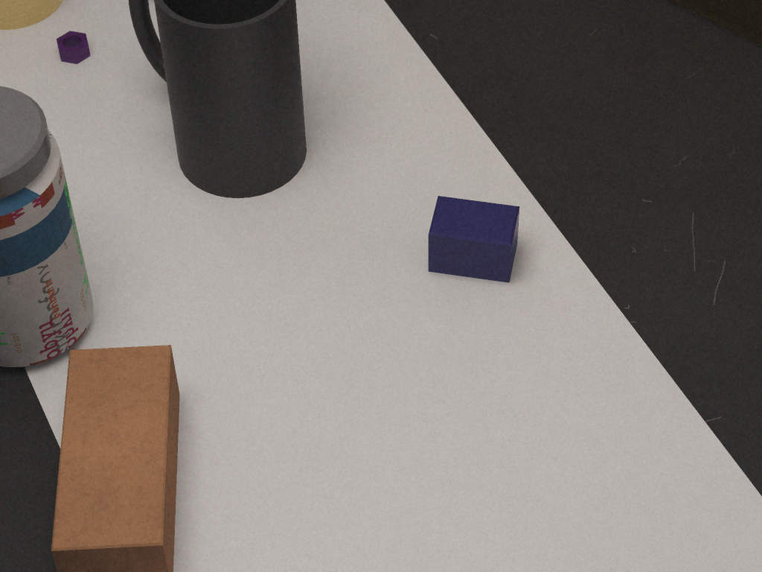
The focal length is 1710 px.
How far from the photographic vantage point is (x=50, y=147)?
0.724m

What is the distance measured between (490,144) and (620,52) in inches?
3.95

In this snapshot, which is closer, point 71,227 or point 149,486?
point 149,486

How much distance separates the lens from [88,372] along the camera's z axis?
0.732m

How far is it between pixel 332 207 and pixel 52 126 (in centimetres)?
15.8

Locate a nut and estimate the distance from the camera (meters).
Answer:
(73, 47), 0.926 meters

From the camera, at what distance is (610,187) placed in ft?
2.790

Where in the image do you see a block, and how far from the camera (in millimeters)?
(473, 239), 792 millimeters

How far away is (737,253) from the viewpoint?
82.0cm

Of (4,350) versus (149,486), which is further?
(4,350)

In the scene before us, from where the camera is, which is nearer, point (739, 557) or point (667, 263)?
point (739, 557)

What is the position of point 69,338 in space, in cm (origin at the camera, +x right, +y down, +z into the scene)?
(-14.2, 2.4, 77.8)

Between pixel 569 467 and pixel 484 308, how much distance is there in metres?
0.096

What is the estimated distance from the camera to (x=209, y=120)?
2.664 feet

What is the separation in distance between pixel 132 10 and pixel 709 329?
0.323 metres

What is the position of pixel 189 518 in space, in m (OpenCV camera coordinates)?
(-0.081, 0.099, 0.726)

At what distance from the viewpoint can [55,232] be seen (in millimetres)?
732

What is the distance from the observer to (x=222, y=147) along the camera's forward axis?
0.824 metres

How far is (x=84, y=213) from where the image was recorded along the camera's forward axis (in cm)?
84.5
